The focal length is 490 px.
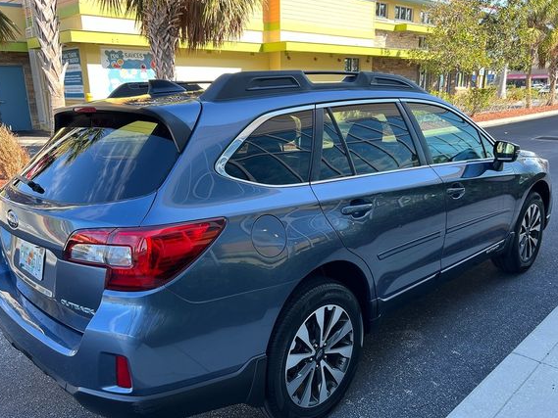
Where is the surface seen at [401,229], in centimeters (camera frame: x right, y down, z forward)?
(74, 12, 296)

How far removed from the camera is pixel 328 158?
2.71 m

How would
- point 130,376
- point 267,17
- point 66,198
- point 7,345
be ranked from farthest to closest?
point 267,17 → point 7,345 → point 66,198 → point 130,376

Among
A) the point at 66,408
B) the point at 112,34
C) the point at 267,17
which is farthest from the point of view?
the point at 267,17

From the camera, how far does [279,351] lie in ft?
7.61

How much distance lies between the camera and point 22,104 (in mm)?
18427

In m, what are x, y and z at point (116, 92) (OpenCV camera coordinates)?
(-1.06, -0.76, 3.15)

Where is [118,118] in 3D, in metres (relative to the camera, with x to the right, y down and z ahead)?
(-0.82, -0.46, 2.47)

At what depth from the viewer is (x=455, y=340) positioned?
348cm

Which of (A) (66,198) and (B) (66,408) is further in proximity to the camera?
(B) (66,408)

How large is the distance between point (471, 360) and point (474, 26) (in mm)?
19404

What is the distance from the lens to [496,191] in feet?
12.7

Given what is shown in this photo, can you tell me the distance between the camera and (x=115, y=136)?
2424 mm

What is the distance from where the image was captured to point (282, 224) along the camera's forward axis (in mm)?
2289

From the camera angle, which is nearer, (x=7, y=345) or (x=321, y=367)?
(x=321, y=367)

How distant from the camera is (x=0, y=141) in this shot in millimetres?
8654

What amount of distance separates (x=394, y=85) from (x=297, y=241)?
167 centimetres

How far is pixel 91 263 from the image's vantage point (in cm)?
199

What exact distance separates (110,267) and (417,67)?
30.5 metres

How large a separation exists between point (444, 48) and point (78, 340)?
20.5m

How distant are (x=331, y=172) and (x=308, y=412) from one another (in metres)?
1.28

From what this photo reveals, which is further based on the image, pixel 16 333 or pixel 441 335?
pixel 441 335

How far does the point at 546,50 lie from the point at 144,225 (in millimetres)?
32181
